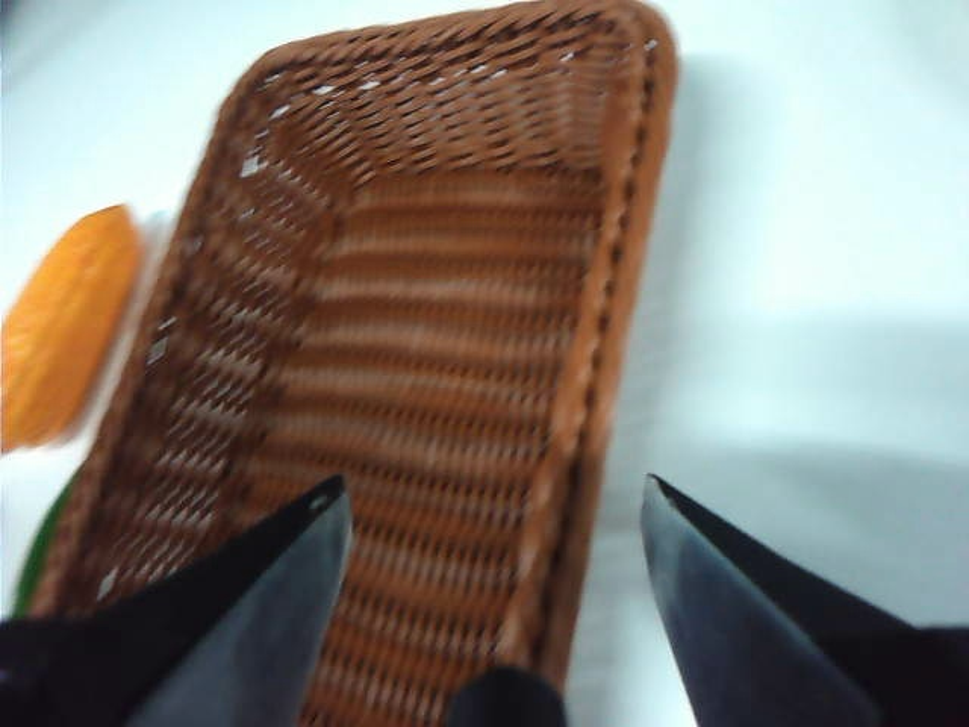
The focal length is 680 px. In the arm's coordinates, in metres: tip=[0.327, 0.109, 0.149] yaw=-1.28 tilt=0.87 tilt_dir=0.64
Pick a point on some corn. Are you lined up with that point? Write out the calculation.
Corn: at (62, 324)
Where the gripper would land if lowered straight down: (592, 573)
Offset right in the image: about -0.253 m
Offset up in the image: about 0.125 m
Image right, in the arm's axes = (cos(yaw), sin(yaw)) = (cos(-1.28), sin(-1.28)) = (0.287, -0.958)
Image up, in the arm's axes = (-sin(yaw), cos(yaw)) = (0.958, 0.287)
Move = offset right * image right + offset up * image up = -0.253 * (0.287, -0.958) + 0.125 * (0.958, 0.287) = (0.047, 0.278) m
Goal = tip + move = (0.327, 0.109) + (0.047, 0.278) = (0.374, 0.387) m
Distance to move = sqrt(0.047^2 + 0.278^2) = 0.282 m
Lined up (within 0.02 m)? 0.282 >= 0.02, so no
